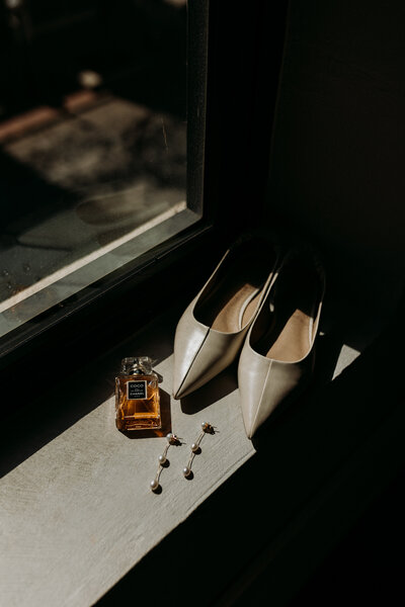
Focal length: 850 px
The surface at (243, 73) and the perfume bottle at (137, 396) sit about 0.36 meters from each other.
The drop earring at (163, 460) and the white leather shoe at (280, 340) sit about 0.21 meters from each other.
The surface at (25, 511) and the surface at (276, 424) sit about 0.28 meters from each other.
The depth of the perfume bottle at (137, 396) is 0.91 meters.
